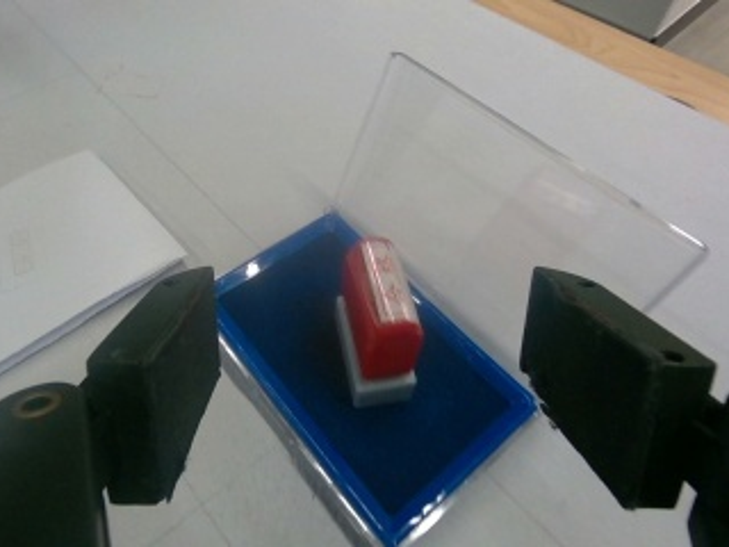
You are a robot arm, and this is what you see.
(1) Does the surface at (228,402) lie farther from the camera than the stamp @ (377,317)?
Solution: Yes.
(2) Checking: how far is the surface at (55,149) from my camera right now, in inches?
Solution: ~11.5 in.
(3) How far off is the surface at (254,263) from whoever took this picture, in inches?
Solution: ~9.1 in.
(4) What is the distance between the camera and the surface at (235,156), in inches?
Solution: ~11.7 in.
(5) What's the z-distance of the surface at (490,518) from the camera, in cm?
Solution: ~19.2 cm.
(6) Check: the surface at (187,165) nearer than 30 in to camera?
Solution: Yes.
